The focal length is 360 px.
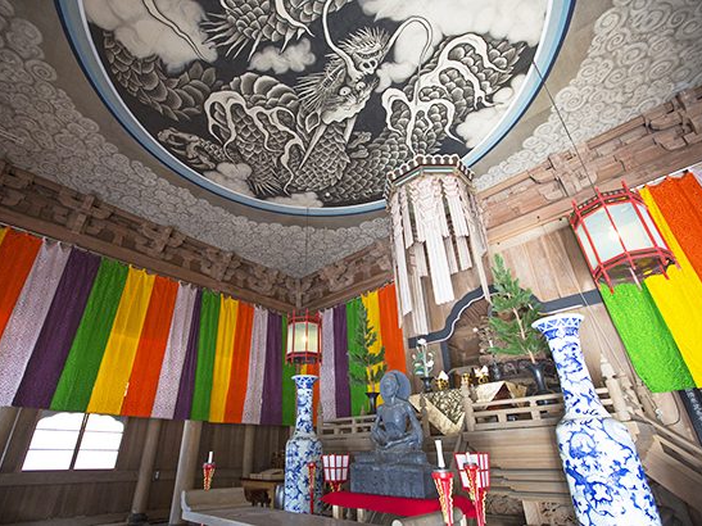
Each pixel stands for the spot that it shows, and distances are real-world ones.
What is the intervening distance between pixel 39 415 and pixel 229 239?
3625mm

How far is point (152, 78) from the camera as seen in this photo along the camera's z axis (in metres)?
3.69

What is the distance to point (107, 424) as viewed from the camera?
5205 millimetres

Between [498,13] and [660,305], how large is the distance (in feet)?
10.7

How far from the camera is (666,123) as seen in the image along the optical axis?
4213 millimetres

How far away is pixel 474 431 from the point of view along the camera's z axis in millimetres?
3123

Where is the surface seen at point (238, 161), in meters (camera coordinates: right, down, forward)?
(-1.54, -1.39, 4.79)

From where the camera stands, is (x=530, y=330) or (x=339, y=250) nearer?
(x=530, y=330)

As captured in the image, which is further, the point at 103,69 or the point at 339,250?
the point at 339,250

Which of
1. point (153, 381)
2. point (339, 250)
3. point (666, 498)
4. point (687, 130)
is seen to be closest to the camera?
point (666, 498)

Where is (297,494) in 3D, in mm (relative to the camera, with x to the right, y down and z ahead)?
(-513, 2188, 3347)

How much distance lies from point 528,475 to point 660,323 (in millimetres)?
2268

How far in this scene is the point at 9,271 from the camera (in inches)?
168

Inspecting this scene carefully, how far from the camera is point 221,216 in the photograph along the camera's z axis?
18.9 feet

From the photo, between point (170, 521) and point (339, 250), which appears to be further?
point (339, 250)

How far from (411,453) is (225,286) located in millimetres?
4941

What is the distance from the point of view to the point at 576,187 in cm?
472

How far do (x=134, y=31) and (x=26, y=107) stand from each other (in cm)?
182

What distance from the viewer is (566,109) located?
4221 mm

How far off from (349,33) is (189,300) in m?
4.62

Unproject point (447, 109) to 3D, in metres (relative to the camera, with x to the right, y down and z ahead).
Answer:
(1.12, -1.79, 4.20)

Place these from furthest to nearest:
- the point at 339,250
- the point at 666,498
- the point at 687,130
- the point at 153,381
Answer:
the point at 339,250 → the point at 153,381 → the point at 687,130 → the point at 666,498

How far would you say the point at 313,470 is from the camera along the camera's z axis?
133 inches
